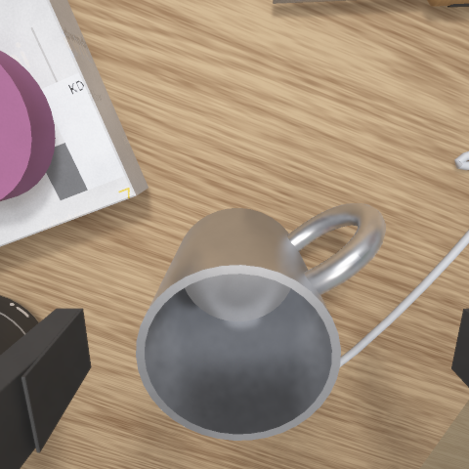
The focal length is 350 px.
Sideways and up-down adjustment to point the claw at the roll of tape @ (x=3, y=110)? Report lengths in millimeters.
Go 100 millimeters left and 62 millimeters up.

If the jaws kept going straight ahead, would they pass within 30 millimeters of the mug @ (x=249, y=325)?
No.

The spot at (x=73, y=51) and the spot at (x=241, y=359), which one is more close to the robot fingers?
The nearer one: the spot at (x=241, y=359).

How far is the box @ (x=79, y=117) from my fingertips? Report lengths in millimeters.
Estimated at 126 millimeters.

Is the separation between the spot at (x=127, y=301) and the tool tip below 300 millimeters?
Yes.

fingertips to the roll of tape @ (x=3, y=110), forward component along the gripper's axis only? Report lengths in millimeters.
The roll of tape @ (x=3, y=110): 60 millimeters.

